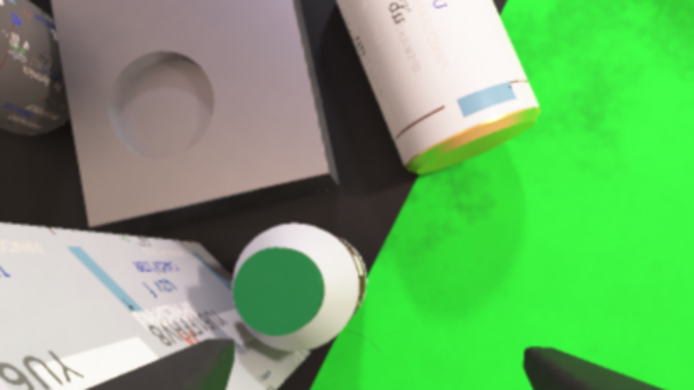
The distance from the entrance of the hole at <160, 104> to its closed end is 1 cm.
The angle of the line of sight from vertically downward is 8°.
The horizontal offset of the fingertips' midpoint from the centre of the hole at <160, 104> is 14 cm.
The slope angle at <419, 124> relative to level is 43°.
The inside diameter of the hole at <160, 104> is 5 cm.
